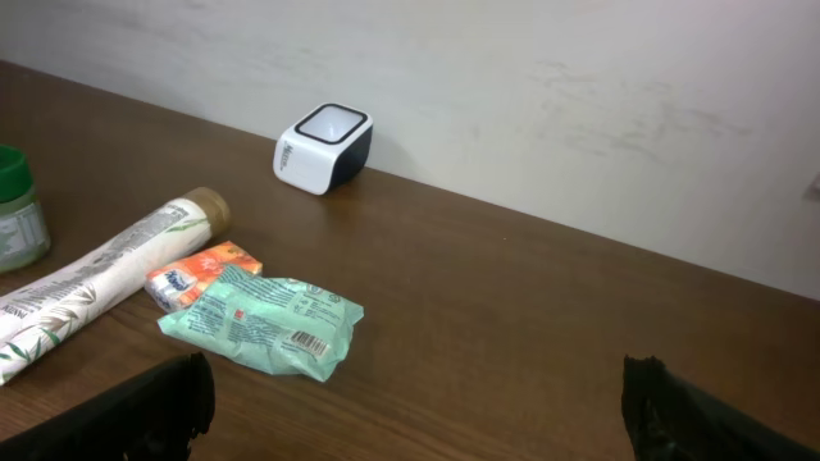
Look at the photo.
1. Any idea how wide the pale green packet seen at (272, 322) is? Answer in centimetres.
Approx. 6.5 centimetres.
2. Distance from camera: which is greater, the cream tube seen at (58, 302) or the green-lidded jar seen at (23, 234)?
The green-lidded jar.
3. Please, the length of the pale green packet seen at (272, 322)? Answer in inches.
Approx. 4.3 inches.
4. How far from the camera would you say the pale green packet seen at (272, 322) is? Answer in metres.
Approx. 0.290 metres.
